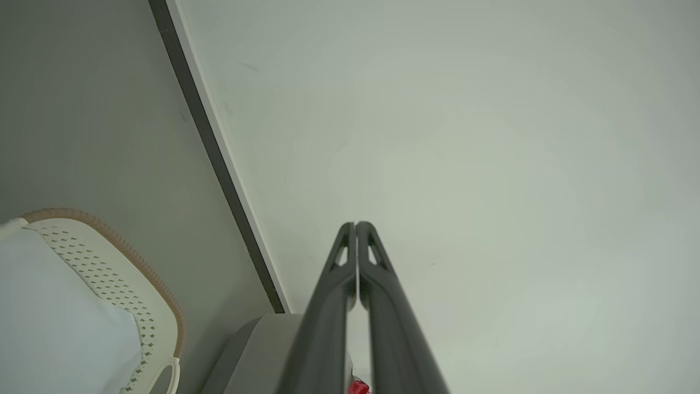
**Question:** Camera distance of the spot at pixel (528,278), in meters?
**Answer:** 0.817

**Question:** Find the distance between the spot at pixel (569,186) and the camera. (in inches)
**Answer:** 26.1

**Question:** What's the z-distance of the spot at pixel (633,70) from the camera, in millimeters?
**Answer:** 524

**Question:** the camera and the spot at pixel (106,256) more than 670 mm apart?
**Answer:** No

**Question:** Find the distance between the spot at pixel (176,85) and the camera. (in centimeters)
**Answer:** 62.4

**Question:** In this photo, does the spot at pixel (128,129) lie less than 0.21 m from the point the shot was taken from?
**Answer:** No

